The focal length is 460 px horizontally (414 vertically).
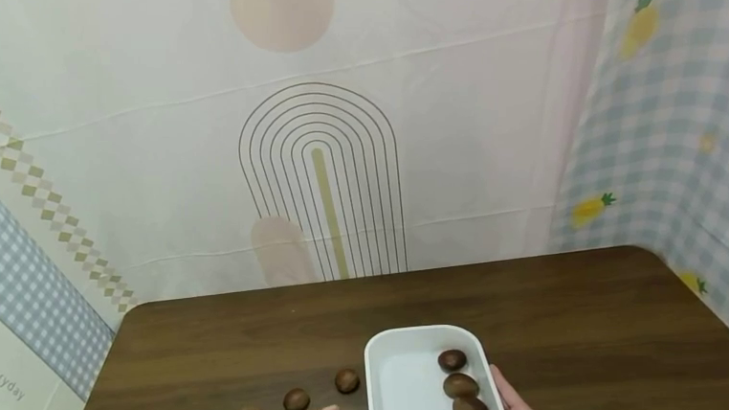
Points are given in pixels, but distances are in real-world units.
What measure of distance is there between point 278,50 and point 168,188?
300mm

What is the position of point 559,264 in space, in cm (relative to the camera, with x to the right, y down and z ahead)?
(35.5, 12.4, 87.7)

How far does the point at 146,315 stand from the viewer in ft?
2.73

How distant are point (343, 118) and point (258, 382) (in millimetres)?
472

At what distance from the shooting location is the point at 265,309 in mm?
827

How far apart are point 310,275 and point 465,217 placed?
0.31 metres

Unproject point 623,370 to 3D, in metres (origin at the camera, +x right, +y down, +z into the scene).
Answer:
(0.365, 0.261, 0.668)

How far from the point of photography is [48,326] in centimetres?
62.4

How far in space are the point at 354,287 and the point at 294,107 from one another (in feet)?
1.28

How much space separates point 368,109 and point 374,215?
0.674 ft

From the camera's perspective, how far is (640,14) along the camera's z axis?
651 mm

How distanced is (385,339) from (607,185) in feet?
1.50

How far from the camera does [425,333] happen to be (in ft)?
2.23

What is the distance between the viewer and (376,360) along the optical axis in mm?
674

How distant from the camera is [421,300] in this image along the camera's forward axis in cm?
82.7

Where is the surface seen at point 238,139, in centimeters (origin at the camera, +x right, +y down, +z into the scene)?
(-19.0, -10.8, 68.7)

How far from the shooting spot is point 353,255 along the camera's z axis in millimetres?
847

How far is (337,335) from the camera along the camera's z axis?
29.91 inches
